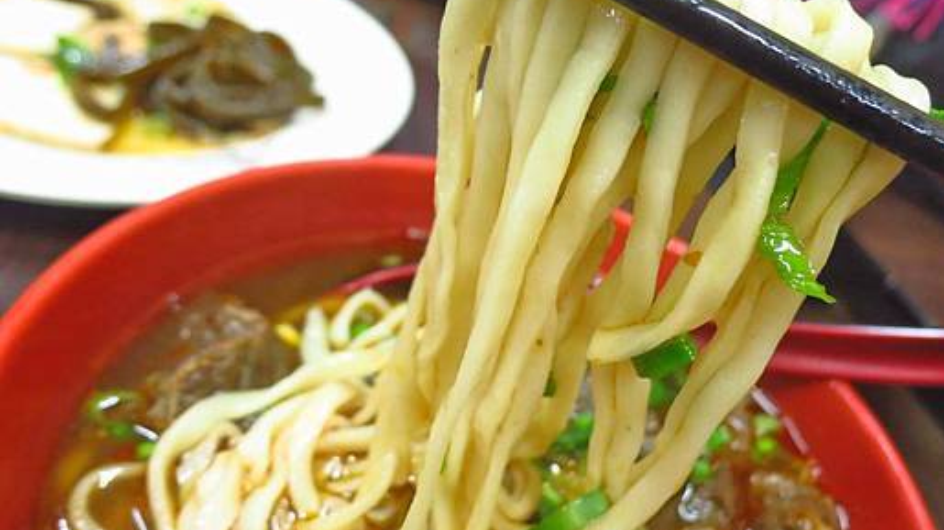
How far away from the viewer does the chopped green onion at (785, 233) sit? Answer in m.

Around 0.224m

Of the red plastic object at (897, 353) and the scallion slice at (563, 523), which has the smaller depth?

The scallion slice

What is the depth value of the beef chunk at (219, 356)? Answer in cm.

Around 28.7cm

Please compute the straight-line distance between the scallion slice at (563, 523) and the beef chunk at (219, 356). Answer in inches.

Around 3.5in

